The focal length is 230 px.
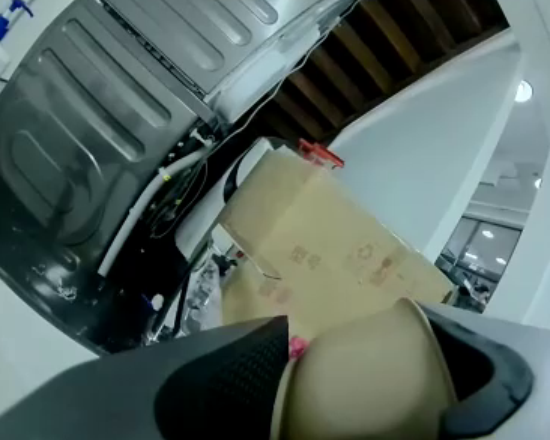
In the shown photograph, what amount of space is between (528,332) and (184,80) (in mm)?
644

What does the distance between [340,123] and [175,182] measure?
165.5 cm

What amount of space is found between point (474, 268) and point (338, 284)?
533.7 centimetres

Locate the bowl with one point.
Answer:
(359, 412)

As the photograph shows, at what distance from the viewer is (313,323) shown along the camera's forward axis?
0.408m

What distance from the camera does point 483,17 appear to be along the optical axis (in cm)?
68.0

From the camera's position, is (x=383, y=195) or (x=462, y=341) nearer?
(x=462, y=341)

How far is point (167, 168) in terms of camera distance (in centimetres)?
54.4

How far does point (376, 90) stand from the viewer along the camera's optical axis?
1.474m

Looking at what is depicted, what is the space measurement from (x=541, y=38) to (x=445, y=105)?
29.38 inches

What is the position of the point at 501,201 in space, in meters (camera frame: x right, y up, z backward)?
(4.638, 0.253, -3.188)

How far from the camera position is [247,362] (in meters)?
0.086

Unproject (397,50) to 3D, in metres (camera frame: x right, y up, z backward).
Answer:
(0.756, 1.164, -1.122)

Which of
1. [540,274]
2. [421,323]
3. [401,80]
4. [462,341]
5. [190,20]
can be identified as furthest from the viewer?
[401,80]

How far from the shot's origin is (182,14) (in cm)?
43.0

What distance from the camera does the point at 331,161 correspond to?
636mm

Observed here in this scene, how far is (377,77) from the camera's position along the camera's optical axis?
1365 millimetres

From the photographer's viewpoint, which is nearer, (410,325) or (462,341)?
(462,341)
